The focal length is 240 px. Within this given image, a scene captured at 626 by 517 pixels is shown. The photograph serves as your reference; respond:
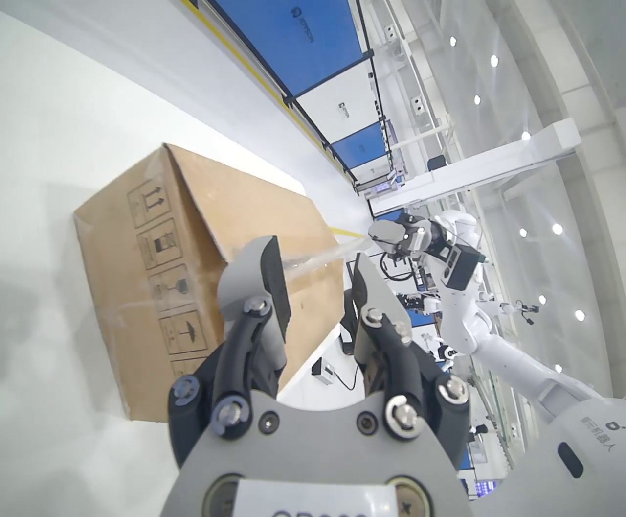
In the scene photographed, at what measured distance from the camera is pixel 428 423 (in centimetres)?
6.5

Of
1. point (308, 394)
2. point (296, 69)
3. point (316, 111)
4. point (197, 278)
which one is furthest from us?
point (316, 111)

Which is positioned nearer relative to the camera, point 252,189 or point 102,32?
point 252,189

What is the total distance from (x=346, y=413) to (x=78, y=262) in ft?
1.05

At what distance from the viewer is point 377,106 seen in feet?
11.00

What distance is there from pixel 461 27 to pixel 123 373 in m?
8.66

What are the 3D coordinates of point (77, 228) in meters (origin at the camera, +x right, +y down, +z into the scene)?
(-0.262, -0.032, 0.238)

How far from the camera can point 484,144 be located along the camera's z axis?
5863 mm

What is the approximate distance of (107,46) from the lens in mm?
944

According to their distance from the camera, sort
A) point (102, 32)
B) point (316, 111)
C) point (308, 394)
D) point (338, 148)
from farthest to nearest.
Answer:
point (338, 148) > point (316, 111) > point (308, 394) > point (102, 32)

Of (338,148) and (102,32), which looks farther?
(338,148)

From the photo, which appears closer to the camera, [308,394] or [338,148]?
[308,394]

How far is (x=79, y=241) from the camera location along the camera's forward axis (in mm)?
239

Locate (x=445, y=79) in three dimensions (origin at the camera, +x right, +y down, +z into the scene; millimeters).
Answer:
(3321, -4731, 5883)

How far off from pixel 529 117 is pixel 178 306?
7315mm

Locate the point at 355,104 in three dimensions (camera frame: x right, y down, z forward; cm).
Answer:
(50.1, -214.7, 318.7)

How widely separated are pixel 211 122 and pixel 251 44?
4.007 feet

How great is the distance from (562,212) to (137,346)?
7.50 metres

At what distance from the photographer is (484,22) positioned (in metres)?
4.88

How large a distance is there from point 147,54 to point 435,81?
7.31 m

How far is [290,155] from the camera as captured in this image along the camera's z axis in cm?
262.0

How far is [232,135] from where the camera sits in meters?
1.69

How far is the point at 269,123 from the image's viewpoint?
2.33 m
